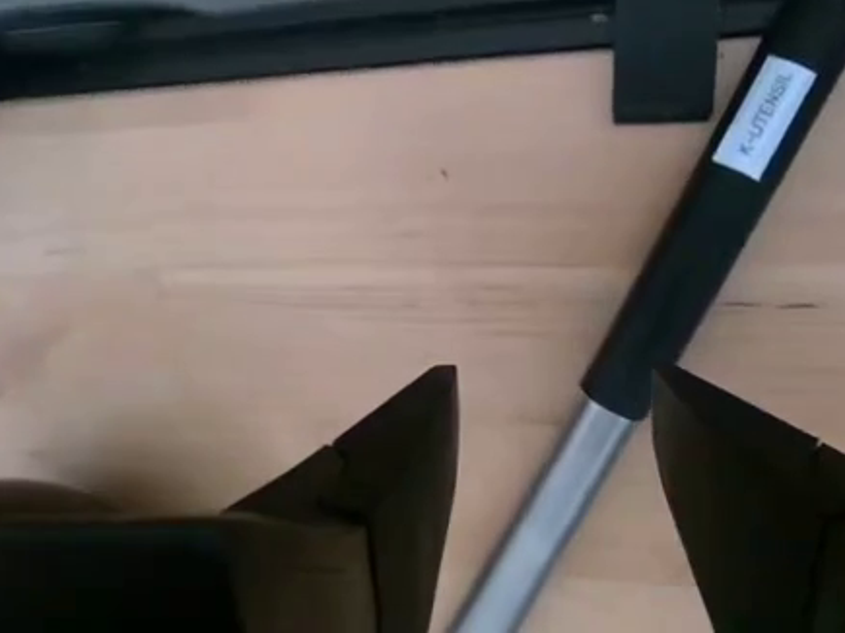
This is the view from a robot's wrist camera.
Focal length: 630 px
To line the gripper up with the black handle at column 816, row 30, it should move 67 mm to the right and 63 mm up.
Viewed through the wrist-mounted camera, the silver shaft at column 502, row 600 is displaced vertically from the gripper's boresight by 96 mm down.
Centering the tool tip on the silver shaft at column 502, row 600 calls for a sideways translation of 10 mm to the left.
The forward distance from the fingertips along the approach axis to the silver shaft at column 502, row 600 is 47 mm.
